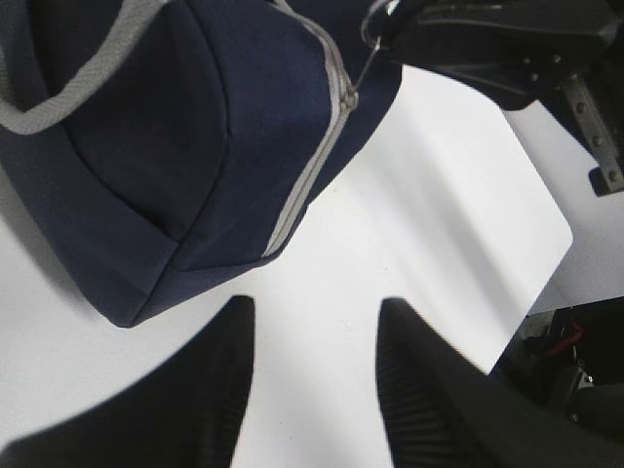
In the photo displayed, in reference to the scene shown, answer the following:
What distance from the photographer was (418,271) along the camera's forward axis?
1.723ft

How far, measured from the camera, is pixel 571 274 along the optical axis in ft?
2.70

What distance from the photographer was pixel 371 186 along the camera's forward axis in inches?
20.94

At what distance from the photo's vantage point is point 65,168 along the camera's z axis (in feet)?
0.79

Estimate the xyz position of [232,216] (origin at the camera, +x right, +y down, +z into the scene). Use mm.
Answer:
(-34, 0, 207)

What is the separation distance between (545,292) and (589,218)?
16.6 centimetres

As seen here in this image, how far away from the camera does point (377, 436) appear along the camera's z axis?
1.373 feet

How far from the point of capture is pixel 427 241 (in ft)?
1.81

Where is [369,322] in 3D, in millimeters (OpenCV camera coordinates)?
(54, 100, 459)

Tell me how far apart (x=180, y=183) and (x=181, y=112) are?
0.101ft

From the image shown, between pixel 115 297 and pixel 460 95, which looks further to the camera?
pixel 460 95

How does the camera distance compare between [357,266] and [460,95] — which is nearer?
[357,266]

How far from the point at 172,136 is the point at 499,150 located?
0.64m

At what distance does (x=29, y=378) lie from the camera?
0.29m

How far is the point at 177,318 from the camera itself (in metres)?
0.36

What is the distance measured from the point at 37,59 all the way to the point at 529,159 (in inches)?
29.21

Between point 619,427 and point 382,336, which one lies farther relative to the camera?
point 619,427
